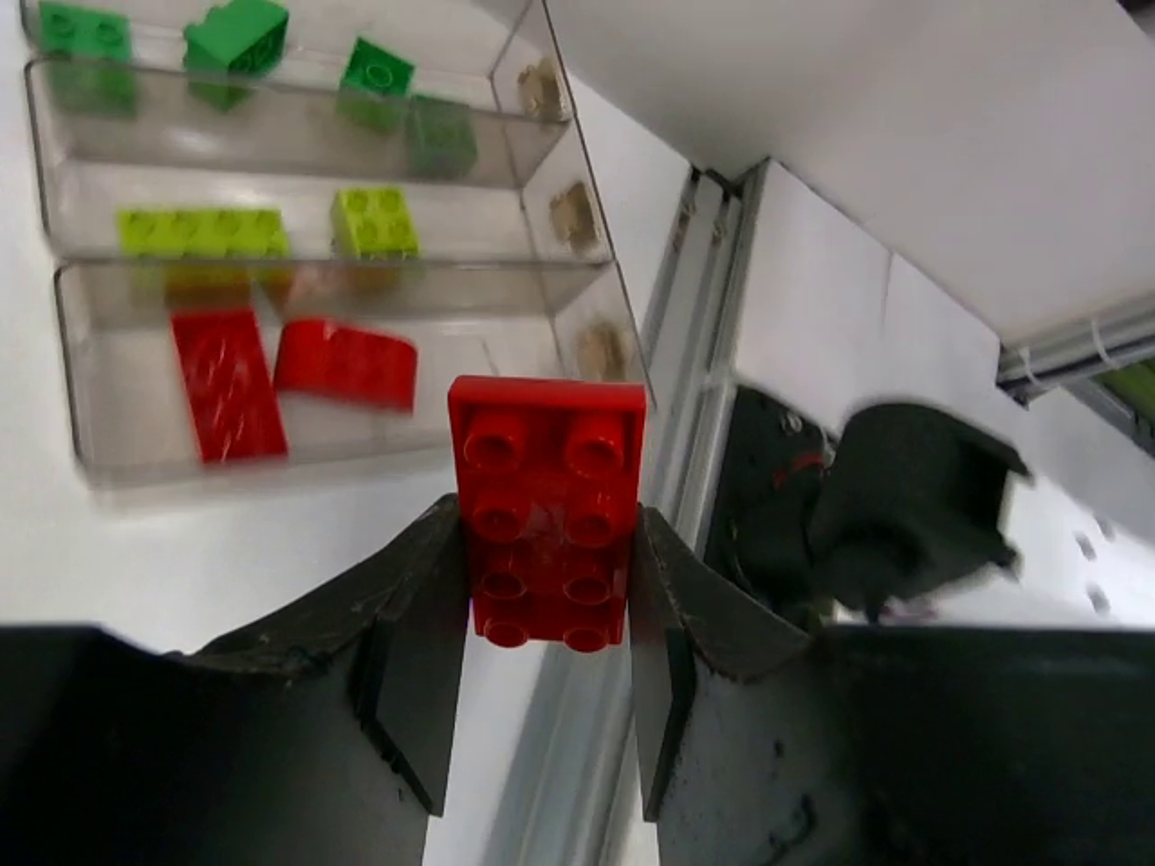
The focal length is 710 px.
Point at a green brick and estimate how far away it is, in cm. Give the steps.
Pixel: (370, 217)
Edges: (333, 226), (412, 221)
Size in the image = √((412 − 333)² + (226 − 221)²) = 79 px
Physical size ≈ 3.7 cm
Depth = focal length × physical size ÷ size in the image = 710 × 3.7 ÷ 79 = 33.3 cm
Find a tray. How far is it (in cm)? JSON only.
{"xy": [491, 320], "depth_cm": 37.5}
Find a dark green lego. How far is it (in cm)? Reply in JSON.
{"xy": [374, 73], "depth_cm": 35.9}
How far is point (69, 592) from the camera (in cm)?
25.5
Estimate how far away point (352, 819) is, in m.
0.072
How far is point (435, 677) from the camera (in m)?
0.109
